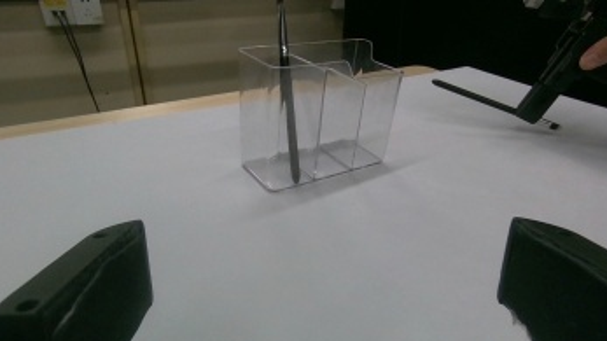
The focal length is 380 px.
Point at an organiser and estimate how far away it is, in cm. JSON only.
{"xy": [345, 84], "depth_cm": 28.8}
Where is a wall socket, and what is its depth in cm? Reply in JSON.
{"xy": [79, 18], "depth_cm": 119.6}
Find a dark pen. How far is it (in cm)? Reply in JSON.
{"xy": [286, 77], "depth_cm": 25.7}
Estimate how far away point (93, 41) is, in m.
1.264
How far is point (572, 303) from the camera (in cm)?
7.0
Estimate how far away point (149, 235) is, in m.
0.261
